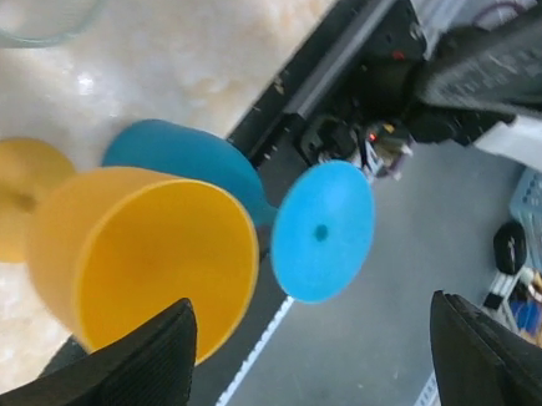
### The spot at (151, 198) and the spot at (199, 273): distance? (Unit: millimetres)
Approximately 45 mm.

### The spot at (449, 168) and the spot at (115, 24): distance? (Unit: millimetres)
Approximately 455 mm.

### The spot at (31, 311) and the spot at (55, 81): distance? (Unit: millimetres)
Approximately 145 mm.

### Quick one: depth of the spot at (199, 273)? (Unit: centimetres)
25.8 cm, roughly.

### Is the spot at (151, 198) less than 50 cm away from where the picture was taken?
yes

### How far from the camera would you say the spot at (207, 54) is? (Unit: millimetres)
Roughly 404 mm from the viewpoint.

